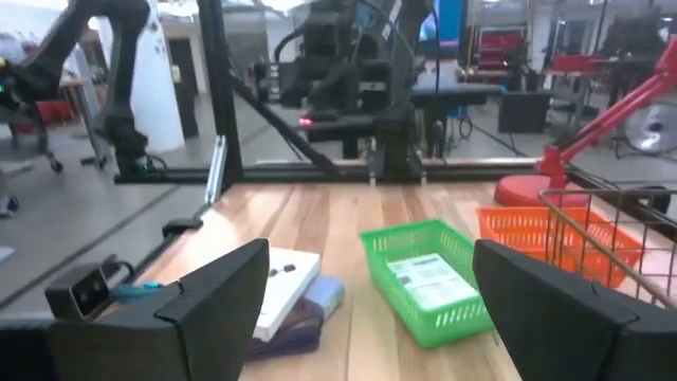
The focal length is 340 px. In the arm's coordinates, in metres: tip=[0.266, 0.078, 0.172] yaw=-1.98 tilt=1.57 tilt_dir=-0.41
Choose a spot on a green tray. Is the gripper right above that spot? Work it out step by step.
Green tray: at (423, 277)
Spot straight below the gripper: below the picture
Offset right in the picture ~ 0.083 m
Offset up in the picture ~ 0.232 m
Picture right, in the arm's axes = (cos(yaw), sin(yaw)) = (cos(-1.98), sin(-1.98)) = (-0.398, -0.917)
Picture up, in the arm's axes = (-sin(yaw), cos(yaw)) = (0.917, -0.398)
Move = offset right * picture right + offset up * picture up = 0.083 * (-0.398, -0.917) + 0.232 * (0.917, -0.398) = (0.180, -0.168) m
Target = tip + move = (0.266, 0.078) + (0.180, -0.168) = (0.446, -0.090) m
Distance to move = sqrt(0.180**2 + (-0.168)**2) = 0.246 m
Lined up (within 0.02 m)? 0.246 >= 0.02, so no
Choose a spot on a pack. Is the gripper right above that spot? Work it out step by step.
Pack: at (288, 277)
Spot straight below the gripper: below the picture
Offset right in the picture ~ -0.062 m
Offset up in the picture ~ 0.193 m
Picture right, in the arm's axes = (cos(yaw), sin(yaw)) = (cos(-1.98), sin(-1.98)) = (-0.398, -0.917)
Picture up, in the arm's axes = (-sin(yaw), cos(yaw)) = (0.917, -0.398)
Move = offset right * picture right + offset up * picture up = -0.062 * (-0.398, -0.917) + 0.193 * (0.917, -0.398) = (0.202, -0.020) m
Target = tip + move = (0.266, 0.078) + (0.202, -0.020) = (0.468, 0.058) m
Distance to move = sqrt(0.202**2 + (-0.020)**2) = 0.203 m
Lined up (within 0.02 m)? 0.203 >= 0.02, so no
